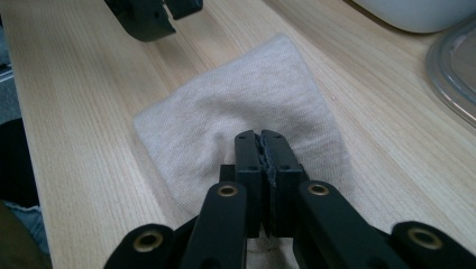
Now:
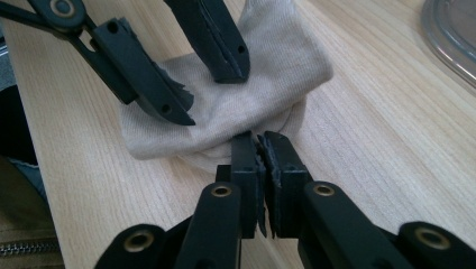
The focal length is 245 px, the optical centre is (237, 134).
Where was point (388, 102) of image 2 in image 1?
[403, 149]
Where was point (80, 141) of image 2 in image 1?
[88, 189]
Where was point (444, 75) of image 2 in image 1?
[454, 122]
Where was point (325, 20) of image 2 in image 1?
[333, 66]
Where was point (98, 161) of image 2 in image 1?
[106, 212]
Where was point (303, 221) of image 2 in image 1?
on the gripper
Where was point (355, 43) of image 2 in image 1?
[364, 89]
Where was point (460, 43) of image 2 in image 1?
[466, 91]
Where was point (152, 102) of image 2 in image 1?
moved
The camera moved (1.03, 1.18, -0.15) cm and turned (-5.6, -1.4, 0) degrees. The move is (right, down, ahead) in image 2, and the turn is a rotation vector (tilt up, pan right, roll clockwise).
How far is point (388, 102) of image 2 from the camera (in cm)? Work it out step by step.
Same point in image 1: (403, 149)
Lens distortion: small
Corrected for the turn = (403, 149) rotated by (5.6, 1.4, 0) degrees = (412, 125)
Parallax in x = 412 - 388 = 24 px
Pixels from centre = 412 - 237 = 175 px
Depth = (focal length * move right - pixels from centre * move ahead) / parallax = (245 * 1.03 - 175 * (-0.15)) / 24 = (252.35 - (-26.25)) / 24 = 278.6 / 24 = 11.6 cm
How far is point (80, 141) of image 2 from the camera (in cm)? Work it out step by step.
Same point in image 1: (88, 189)
Lens distortion: small
Corrected for the turn = (88, 189) rotated by (5.6, 1.4, 0) degrees = (98, 164)
Parallax in y = 164 - 141 = 23 px
Pixels from centre = 164 - 134 = 30 px
Depth = (focal length * move down - pixels from centre * move ahead) / parallax = (245 * 1.18 - 30 * (-0.15)) / 23 = (289.1 - (-4.5)) / 23 = 293.6 / 23 = 12.8 cm
